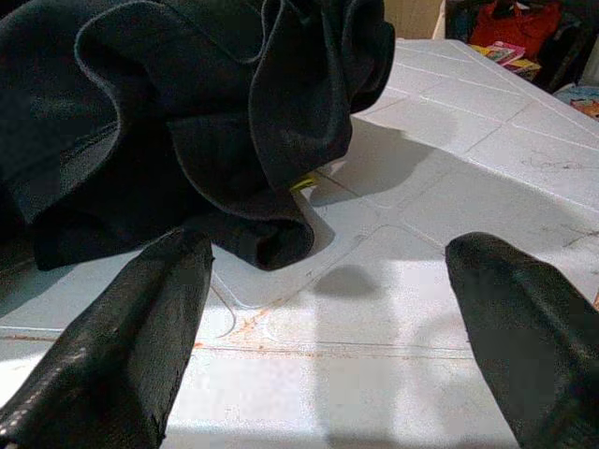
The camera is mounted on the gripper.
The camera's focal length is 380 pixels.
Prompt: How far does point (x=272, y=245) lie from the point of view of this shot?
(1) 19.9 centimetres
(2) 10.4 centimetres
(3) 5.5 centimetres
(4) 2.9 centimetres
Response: 1

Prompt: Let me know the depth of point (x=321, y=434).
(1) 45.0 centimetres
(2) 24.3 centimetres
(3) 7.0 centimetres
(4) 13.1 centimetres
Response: 4

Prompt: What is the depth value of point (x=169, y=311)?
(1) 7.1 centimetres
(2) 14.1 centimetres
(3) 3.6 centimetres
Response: 1

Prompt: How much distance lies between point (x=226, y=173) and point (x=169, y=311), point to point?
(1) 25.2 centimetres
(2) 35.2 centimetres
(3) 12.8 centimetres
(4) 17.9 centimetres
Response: 3

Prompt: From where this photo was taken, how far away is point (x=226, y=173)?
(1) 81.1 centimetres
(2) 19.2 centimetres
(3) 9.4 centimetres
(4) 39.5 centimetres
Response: 2

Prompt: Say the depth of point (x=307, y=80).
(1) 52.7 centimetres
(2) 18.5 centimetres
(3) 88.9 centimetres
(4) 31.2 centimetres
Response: 2

